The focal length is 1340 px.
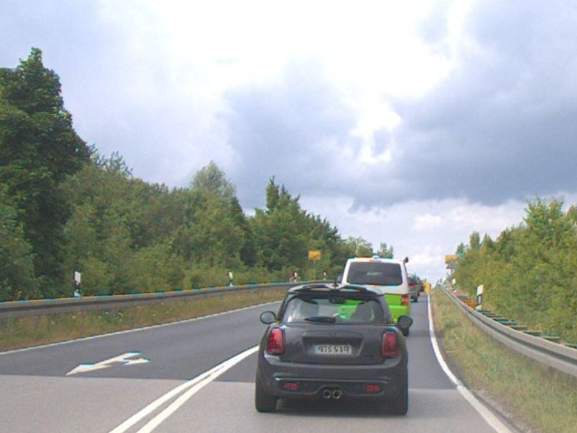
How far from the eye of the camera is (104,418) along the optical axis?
46.8ft

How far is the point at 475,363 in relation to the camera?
907 inches

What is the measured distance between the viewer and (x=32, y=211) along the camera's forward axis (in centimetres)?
3790

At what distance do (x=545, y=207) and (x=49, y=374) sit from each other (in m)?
32.5

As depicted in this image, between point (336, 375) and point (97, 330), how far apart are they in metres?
17.3

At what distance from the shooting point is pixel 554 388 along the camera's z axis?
1664 cm

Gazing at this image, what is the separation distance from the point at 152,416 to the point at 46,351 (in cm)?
1016

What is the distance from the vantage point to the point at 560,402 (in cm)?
1516

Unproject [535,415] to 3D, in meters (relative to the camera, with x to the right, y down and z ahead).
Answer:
(2.71, 2.08, 14.52)

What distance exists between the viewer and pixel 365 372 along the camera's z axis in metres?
14.4

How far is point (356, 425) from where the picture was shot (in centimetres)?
1400

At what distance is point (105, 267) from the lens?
4158 centimetres

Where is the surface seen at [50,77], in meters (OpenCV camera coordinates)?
(-6.42, -3.56, 37.17)

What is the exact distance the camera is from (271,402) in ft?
48.0

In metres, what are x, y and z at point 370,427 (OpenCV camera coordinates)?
(0.85, 2.07, 13.76)

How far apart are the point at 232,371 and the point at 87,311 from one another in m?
13.5

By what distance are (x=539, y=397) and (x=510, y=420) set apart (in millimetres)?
1155
